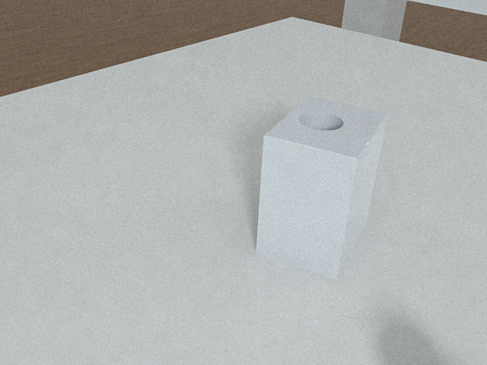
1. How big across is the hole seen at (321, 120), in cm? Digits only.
2.4
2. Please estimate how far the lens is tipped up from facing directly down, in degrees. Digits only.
59
